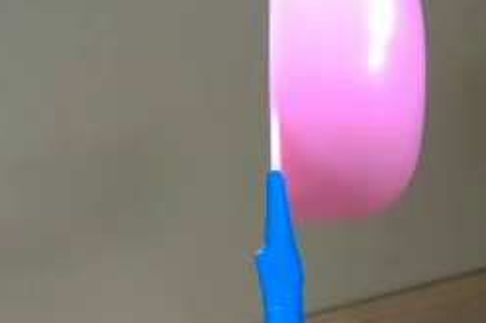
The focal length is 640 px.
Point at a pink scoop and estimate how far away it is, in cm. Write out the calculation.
Location: (347, 14)
Endpoints: (269, 72), (424, 72)
Span in the image = 424 - 269 = 155 px
Actual span: about 3.4 cm
Depth = focal length * actual span / span in the image = 640 * 3.4 / 155 = 14.0 cm
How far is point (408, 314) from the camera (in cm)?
59.1
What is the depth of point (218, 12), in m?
0.386
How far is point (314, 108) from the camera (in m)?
0.137
